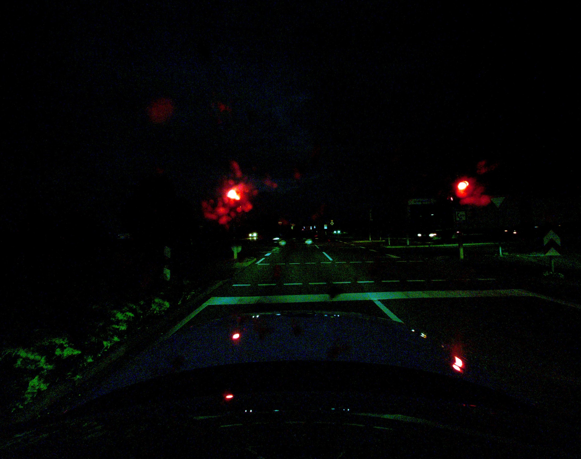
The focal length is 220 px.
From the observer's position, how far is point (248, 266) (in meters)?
9.43

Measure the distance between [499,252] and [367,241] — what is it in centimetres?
1347

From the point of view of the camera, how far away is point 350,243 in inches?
887

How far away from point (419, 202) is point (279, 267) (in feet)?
46.8

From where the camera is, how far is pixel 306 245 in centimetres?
2133

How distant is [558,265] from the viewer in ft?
26.3

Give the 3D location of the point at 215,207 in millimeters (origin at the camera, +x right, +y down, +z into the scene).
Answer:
(-13032, -3321, 35622)

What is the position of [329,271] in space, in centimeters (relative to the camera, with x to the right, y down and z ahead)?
(124, 152, 780)

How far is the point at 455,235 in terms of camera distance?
22.1 meters

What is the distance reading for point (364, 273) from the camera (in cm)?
745

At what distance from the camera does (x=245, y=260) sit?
1016 cm

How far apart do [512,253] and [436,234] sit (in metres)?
10.8

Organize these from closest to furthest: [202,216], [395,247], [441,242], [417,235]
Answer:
[395,247], [441,242], [417,235], [202,216]

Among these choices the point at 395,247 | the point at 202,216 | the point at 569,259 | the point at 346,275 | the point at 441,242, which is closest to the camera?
the point at 346,275

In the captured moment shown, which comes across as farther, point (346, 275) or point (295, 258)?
point (295, 258)

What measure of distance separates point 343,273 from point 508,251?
11.7m

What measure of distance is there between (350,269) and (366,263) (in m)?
1.95

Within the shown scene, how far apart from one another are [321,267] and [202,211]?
31.6m

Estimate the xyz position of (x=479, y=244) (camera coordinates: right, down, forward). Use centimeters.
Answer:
(1406, 124, 1654)

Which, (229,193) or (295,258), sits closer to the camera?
(229,193)

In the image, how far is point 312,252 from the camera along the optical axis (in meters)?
14.3

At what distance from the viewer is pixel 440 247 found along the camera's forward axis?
1605cm

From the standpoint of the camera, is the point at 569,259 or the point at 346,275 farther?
the point at 569,259
